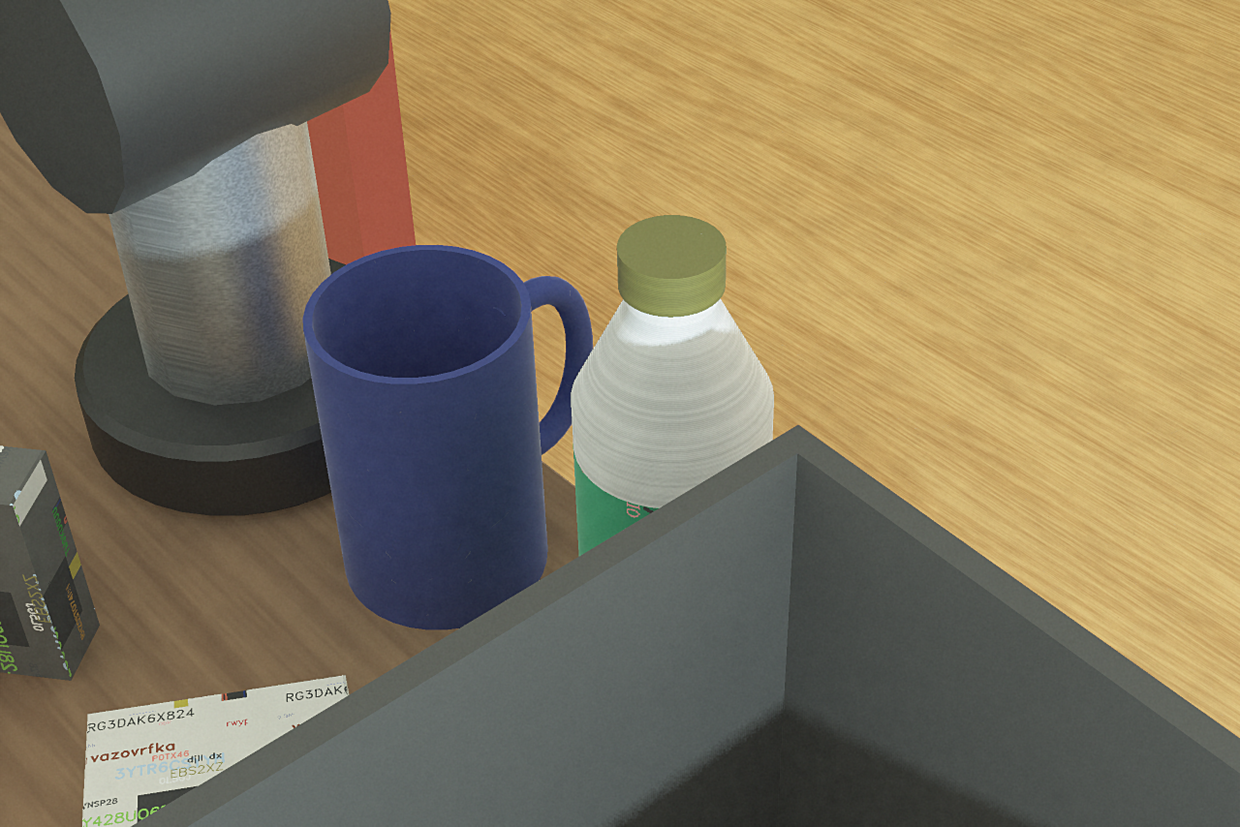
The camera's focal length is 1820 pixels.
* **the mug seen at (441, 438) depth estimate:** 573 mm
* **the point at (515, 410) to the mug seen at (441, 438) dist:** 28 mm
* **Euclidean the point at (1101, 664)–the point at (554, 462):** 1388 mm
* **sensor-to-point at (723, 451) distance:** 513 mm
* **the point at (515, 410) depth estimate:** 587 mm
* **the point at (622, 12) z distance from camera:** 2441 mm
